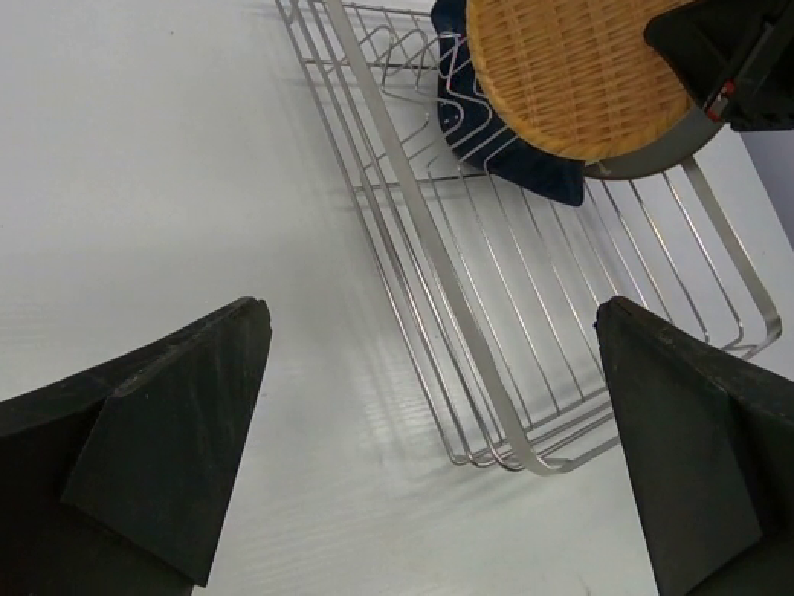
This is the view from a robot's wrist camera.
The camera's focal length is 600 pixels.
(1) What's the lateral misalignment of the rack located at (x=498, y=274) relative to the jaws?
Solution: right 4.0 cm
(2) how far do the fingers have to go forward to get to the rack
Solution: 19.9 cm
